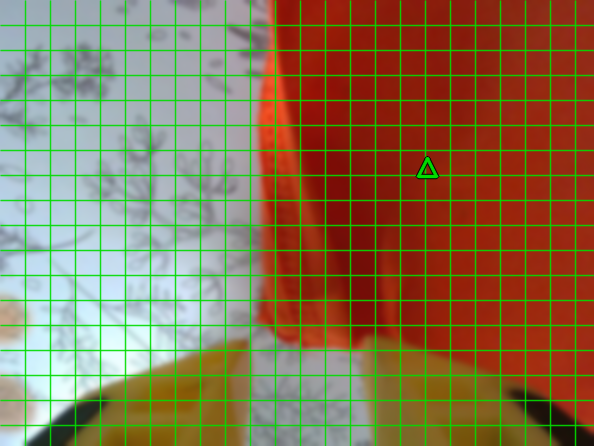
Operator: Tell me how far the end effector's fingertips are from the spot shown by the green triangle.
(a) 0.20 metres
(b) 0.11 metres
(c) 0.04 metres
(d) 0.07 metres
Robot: d
